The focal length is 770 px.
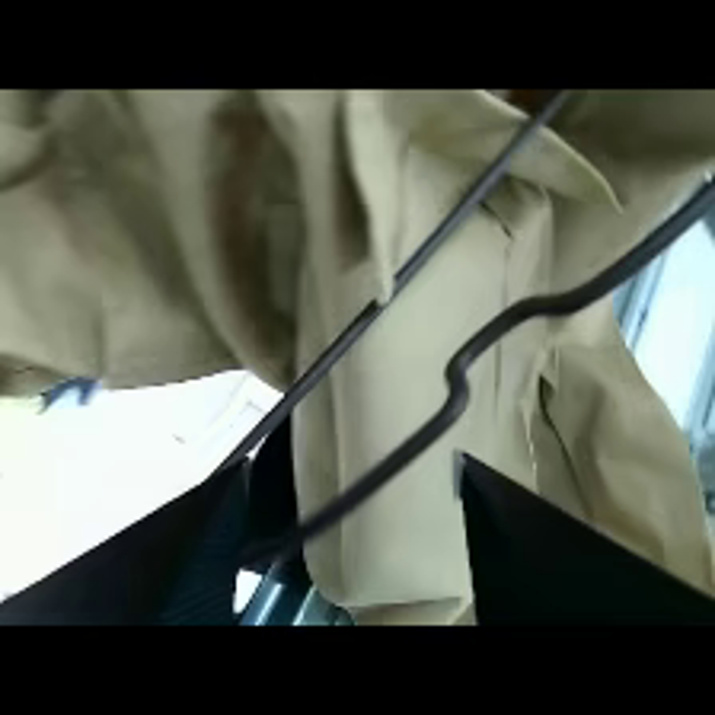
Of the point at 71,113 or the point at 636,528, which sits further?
the point at 636,528

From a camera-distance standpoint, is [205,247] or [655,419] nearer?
[205,247]

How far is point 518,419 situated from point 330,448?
0.346 ft

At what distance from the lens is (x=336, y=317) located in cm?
28.5

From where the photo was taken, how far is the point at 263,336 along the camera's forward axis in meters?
0.312

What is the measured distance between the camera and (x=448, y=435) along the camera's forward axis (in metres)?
0.329

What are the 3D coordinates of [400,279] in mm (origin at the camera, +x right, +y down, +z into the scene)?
(25, -33, 282)

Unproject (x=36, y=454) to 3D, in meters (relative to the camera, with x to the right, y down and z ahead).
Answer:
(-0.113, 0.033, 0.293)

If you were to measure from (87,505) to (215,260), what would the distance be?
0.109 m

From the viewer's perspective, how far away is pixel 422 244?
0.285m

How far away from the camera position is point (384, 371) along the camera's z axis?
30.0cm

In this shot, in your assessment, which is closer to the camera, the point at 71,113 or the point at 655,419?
the point at 71,113

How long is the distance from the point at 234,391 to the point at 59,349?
0.080 meters

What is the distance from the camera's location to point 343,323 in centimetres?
28.6

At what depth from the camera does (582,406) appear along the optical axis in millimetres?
417

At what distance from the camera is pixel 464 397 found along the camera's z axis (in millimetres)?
326

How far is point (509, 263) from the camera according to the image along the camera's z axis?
322 mm

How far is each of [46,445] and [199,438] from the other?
64 millimetres

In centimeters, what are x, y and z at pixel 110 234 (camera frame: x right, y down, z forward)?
(-8.6, -5.2, 29.5)

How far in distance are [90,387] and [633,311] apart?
370 millimetres

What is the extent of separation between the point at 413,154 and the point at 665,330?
1.112ft
